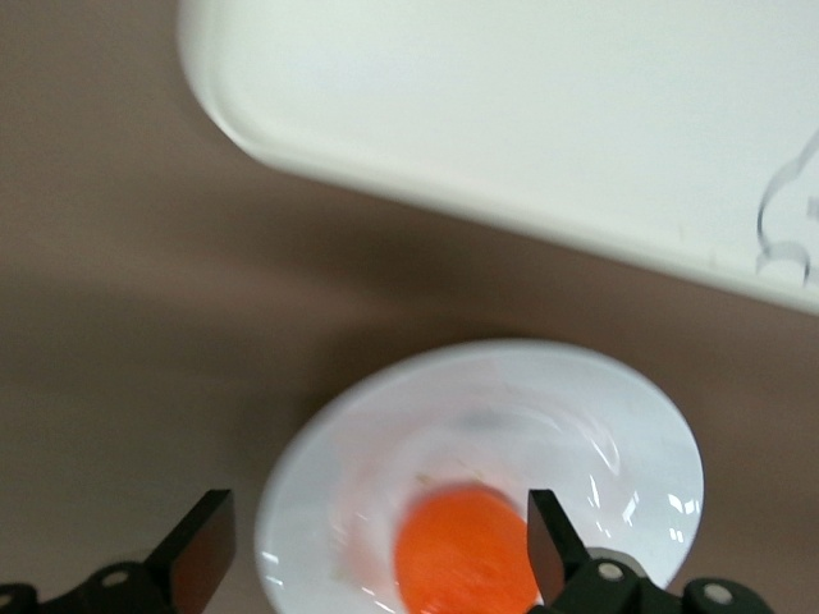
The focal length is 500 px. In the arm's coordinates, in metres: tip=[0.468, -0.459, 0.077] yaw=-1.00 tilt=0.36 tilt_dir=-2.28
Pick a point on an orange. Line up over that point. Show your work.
Orange: pixel (463, 558)
Going straight down, the gripper lands at: (373, 385)
Offset right in the image ~ 0.036 m
Offset up in the image ~ -0.077 m
Image right, in the arm's axes = (cos(yaw), sin(yaw)) = (cos(-1.00), sin(-1.00)) = (0.540, -0.841)
Image up, in the arm's axes = (-sin(yaw), cos(yaw)) = (0.841, 0.540)
Move = offset right * image right + offset up * image up = 0.036 * (0.540, -0.841) + (-0.077) * (0.841, 0.540) = (-0.045, -0.072) m
New position = tip + move = (0.468, -0.459) + (-0.045, -0.072) = (0.423, -0.531) m
Length of the move = sqrt((-0.045)**2 + (-0.072)**2) = 0.085 m
Lined up before moving (within 0.02 m)? 0.085 >= 0.02, so no
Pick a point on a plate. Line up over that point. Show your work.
Plate: pixel (513, 395)
Going straight down, the gripper lands at: (373, 385)
Offset right in the image ~ 0.070 m
Offset up in the image ~ -0.020 m
Image right, in the arm's axes = (cos(yaw), sin(yaw)) = (cos(-1.00), sin(-1.00)) = (0.540, -0.841)
Image up, in the arm's axes = (-sin(yaw), cos(yaw)) = (0.841, 0.540)
Move = offset right * image right + offset up * image up = 0.070 * (0.540, -0.841) + (-0.020) * (0.841, 0.540) = (0.021, -0.070) m
New position = tip + move = (0.468, -0.459) + (0.021, -0.070) = (0.489, -0.529) m
Length of the move = sqrt(0.021**2 + (-0.070)**2) = 0.073 m
Lined up before moving (within 0.02 m)? 0.073 >= 0.02, so no
